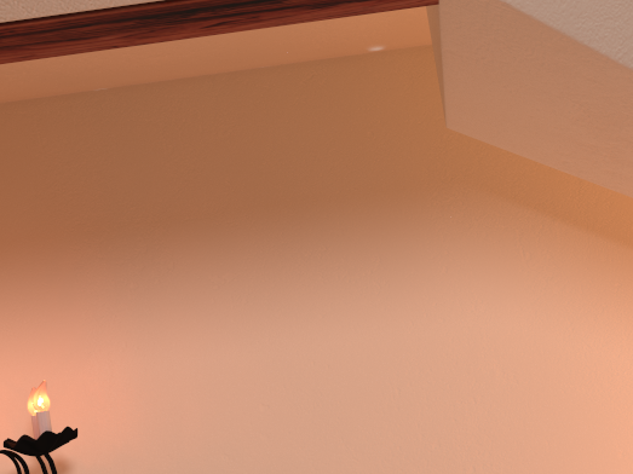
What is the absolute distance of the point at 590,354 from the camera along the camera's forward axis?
8.32 feet

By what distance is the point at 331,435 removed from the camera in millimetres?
2594

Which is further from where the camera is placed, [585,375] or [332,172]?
[332,172]

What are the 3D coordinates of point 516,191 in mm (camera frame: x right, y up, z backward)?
(492, 113, -2632)

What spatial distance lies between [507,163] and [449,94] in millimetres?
807

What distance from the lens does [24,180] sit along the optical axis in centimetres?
280

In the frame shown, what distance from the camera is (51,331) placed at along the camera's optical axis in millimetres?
2724

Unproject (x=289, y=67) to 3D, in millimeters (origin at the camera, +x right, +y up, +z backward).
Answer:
(-63, 424, -2770)

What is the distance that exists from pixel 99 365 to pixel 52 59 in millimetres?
731

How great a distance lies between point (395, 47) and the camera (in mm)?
2737

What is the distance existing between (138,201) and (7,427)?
642 millimetres

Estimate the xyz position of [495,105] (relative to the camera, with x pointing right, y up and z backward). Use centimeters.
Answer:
(30, 22, -182)

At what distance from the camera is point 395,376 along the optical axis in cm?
259

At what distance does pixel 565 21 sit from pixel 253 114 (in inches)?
57.6

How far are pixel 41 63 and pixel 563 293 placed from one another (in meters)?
1.34

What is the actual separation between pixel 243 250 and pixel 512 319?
0.68 metres

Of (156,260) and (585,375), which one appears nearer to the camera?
(585,375)

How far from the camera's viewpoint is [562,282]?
258 cm

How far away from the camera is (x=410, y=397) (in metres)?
2.58

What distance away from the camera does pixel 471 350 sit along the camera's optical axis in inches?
101
